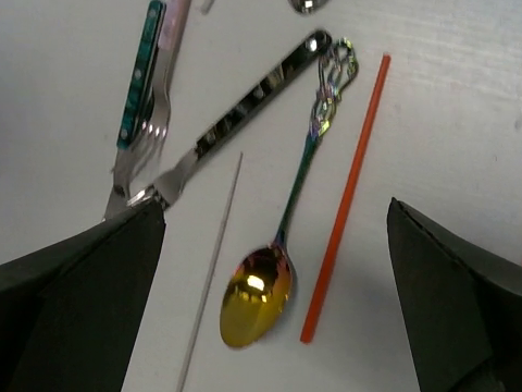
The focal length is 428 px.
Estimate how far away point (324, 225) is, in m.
0.27
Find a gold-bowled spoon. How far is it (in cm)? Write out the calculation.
Pixel: (258, 293)
Endpoints: (235, 348), (354, 56)
Size in the image = sqrt((354 - 235)^2 + (348 - 56)^2) = 315 px
Actual size: about 19.5 cm
Distance from the camera = focal length * actual size / size in the image = 428 * 19.5 / 315 = 26.5 cm
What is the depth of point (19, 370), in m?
0.07
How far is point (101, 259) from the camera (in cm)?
10.1
